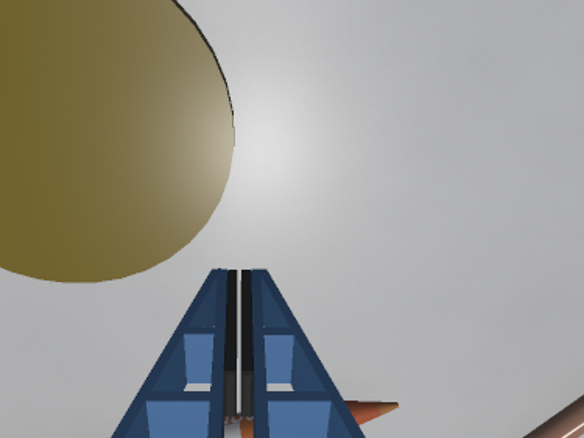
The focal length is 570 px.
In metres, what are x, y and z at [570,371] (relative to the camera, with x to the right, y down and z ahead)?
(0.085, 0.047, 0.185)

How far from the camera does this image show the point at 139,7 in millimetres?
119

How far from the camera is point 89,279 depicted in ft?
0.505

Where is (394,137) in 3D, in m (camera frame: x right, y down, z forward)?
(0.025, -0.020, 0.142)

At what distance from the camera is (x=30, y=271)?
0.152m

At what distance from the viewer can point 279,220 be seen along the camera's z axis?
152mm

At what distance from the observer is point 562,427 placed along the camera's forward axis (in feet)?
0.616

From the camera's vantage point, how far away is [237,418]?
18.1 cm

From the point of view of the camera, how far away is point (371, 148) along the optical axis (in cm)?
14.3

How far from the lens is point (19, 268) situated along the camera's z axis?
15.1cm

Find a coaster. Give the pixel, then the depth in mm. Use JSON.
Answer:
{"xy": [49, 108], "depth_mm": 129}

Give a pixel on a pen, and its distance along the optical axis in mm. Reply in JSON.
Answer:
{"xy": [570, 423], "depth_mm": 187}
